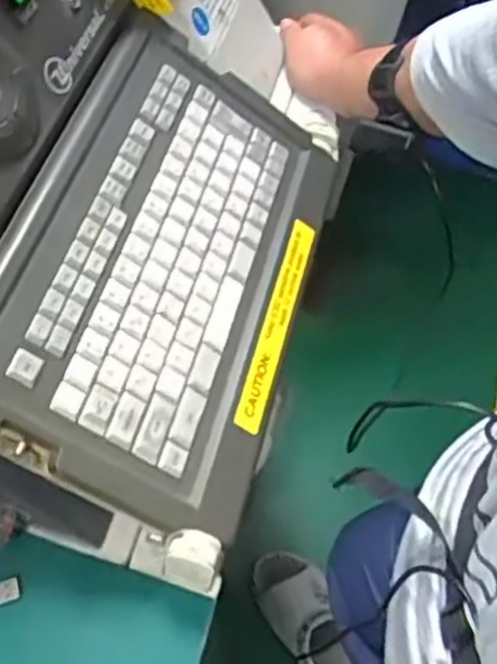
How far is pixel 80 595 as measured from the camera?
493mm

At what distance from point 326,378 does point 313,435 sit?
0.14m

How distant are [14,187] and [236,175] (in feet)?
0.58

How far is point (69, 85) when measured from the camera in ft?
1.64

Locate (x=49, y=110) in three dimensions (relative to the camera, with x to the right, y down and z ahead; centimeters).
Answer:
(-13.0, -14.5, 48.0)

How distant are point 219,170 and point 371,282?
3.875 feet

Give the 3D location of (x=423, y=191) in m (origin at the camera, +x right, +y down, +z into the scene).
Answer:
(0.376, -0.305, 1.643)

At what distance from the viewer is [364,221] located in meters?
1.64

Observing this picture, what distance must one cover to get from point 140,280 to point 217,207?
9.4cm

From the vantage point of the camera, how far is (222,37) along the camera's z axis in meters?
0.65

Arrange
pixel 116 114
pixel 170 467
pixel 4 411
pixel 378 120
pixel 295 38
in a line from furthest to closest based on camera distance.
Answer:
pixel 295 38 > pixel 378 120 > pixel 116 114 > pixel 170 467 > pixel 4 411

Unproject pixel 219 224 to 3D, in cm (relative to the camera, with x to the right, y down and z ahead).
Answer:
(-2.1, -7.8, 54.7)

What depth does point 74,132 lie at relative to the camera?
0.49 meters

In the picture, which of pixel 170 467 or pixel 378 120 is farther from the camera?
pixel 378 120

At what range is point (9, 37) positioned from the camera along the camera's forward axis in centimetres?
45.3

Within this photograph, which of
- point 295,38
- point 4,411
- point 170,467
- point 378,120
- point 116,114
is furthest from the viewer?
point 295,38

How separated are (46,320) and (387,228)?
51.34 inches

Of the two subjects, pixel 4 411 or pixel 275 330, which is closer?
pixel 4 411

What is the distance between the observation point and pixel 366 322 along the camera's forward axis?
68.18 inches

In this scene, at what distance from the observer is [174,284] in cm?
50.7

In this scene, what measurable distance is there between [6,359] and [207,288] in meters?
0.15

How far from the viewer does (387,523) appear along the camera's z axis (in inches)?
38.36

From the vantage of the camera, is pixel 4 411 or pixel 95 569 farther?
pixel 95 569
